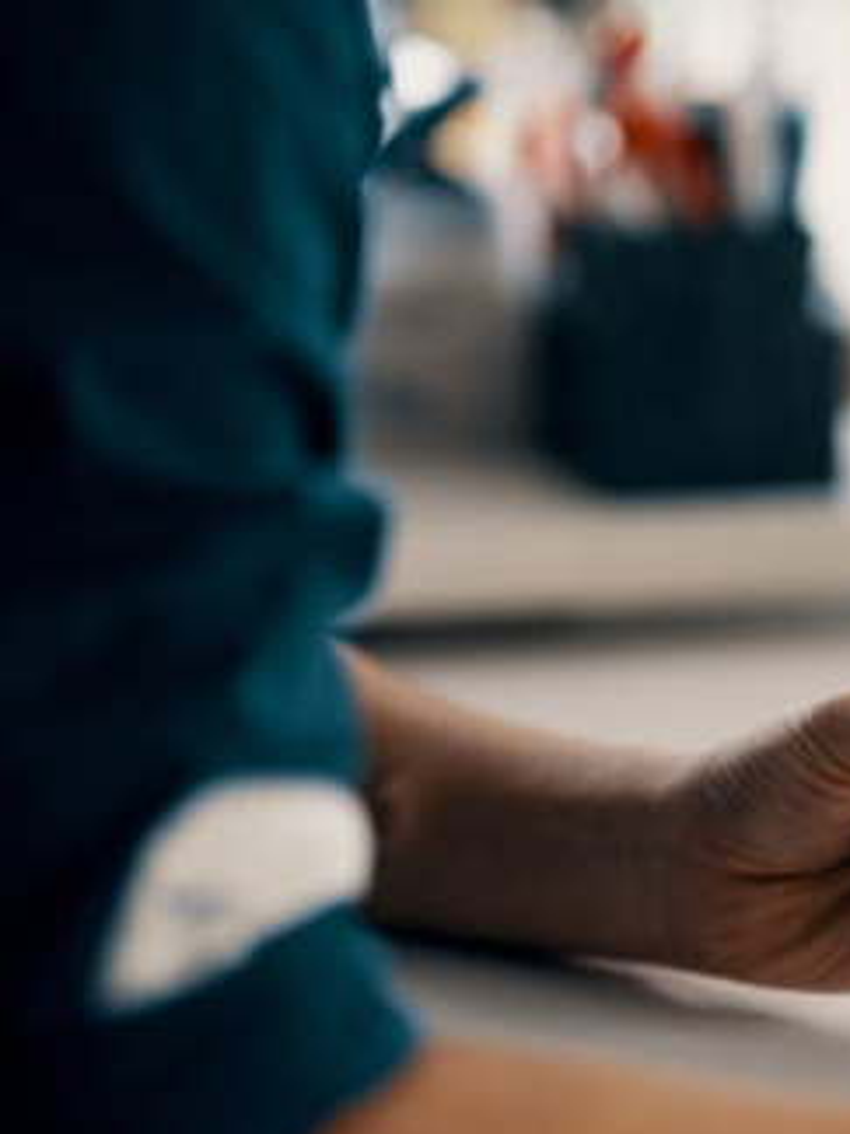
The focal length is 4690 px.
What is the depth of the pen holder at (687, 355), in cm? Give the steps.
Opposite edges: (532, 355), (844, 355)
True size ≈ 12.8 cm
Apparent size = 844 − 532 = 312 px
Depth = focal length × true size / apparent size = 4690 × 12.8 / 312 = 192.4 cm
